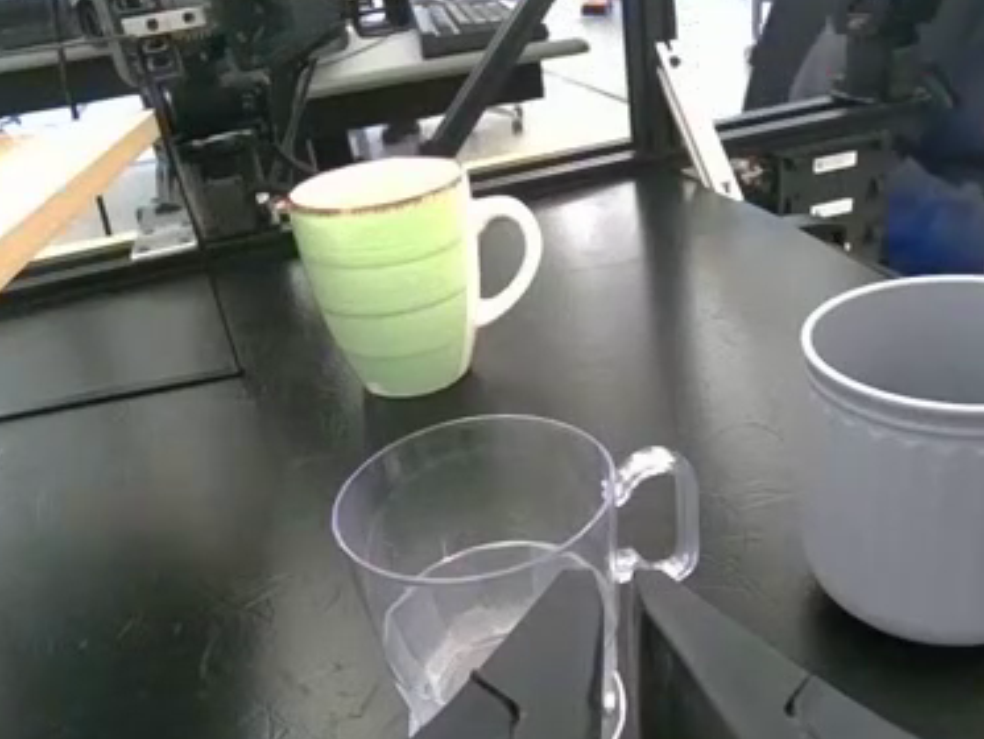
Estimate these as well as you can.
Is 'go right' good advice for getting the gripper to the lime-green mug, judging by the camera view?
No
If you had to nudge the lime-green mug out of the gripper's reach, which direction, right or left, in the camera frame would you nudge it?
Left
